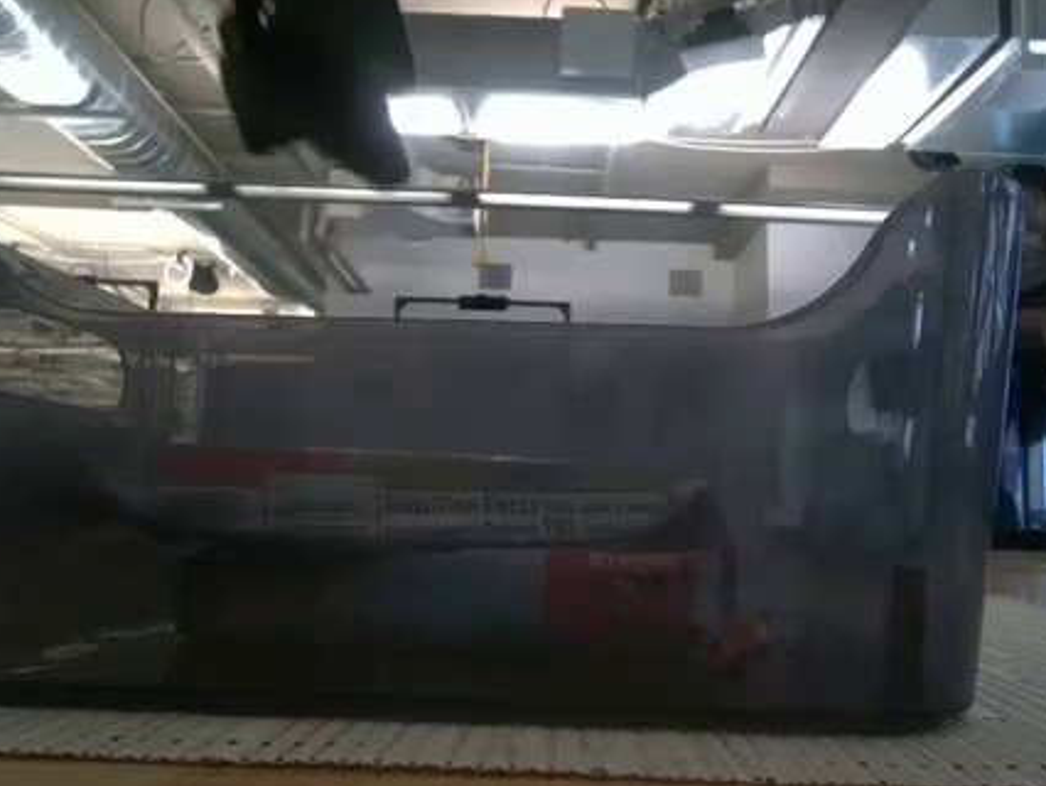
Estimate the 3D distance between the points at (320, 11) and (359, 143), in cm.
4.9
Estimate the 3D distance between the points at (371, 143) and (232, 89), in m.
0.079
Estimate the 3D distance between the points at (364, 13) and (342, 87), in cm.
5.6
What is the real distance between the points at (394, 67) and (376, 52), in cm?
0.5
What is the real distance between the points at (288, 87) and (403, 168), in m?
0.048
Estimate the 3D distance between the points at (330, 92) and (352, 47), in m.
0.057
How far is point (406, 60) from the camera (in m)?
0.204
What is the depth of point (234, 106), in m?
0.288
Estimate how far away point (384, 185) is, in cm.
24.3
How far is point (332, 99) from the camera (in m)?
0.252
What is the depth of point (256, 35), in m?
0.264
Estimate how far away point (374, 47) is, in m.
0.202
